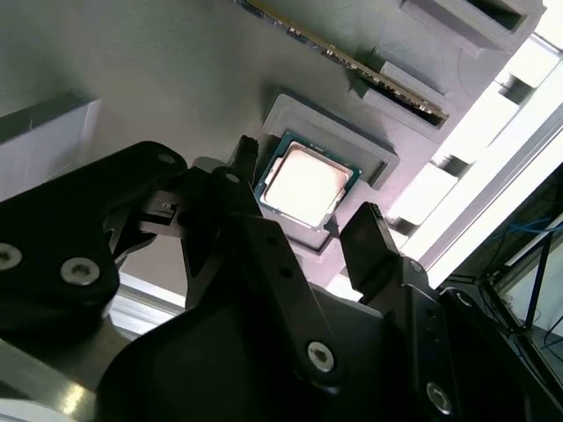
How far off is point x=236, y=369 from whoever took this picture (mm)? 62 mm, roughly.
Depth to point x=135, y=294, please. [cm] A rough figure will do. Roughly 22 cm.
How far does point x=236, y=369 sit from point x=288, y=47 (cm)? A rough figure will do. Somewhere around 12 cm.
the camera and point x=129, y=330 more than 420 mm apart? no
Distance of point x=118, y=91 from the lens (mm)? It's roughly 148 mm from the lens.
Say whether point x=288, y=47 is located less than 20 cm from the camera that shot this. yes
